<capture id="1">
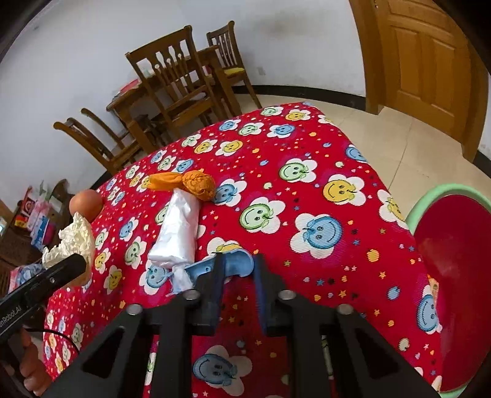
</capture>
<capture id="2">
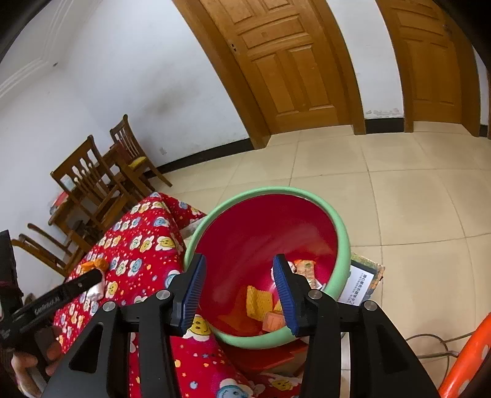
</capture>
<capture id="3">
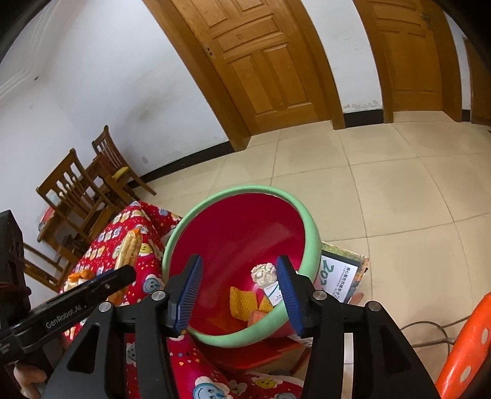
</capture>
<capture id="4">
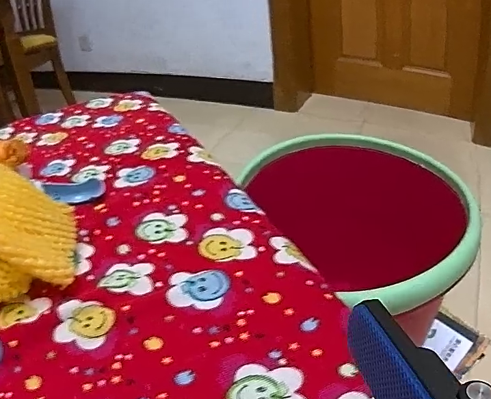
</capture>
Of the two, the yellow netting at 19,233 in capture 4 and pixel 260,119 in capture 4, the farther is pixel 260,119 in capture 4.
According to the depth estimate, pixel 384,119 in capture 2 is 99 centimeters from the camera.
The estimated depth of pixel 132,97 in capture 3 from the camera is 137 centimeters.
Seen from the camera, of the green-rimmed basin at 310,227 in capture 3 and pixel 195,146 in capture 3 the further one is pixel 195,146 in capture 3.
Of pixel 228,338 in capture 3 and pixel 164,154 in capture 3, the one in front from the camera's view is pixel 228,338 in capture 3.
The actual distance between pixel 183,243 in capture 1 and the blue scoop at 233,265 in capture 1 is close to 4 centimeters.
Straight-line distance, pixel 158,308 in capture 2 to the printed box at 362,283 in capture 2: 43 centimeters.
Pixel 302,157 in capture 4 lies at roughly 47 centimeters from the camera.
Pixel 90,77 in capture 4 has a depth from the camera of 224 centimeters.
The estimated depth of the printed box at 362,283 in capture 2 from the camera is 34 centimeters.
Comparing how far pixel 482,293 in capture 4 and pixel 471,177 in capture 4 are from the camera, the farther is pixel 471,177 in capture 4.
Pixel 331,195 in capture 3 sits 89 centimeters from the camera.
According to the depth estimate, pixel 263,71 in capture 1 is 159 centimeters from the camera.
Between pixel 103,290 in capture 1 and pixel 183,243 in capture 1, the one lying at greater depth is pixel 103,290 in capture 1.
